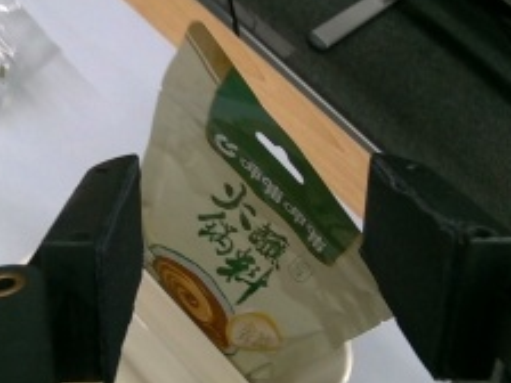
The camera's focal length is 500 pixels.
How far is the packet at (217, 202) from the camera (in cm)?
21.7
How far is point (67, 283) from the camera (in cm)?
6.9
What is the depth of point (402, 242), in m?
0.08
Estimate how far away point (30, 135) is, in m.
0.33
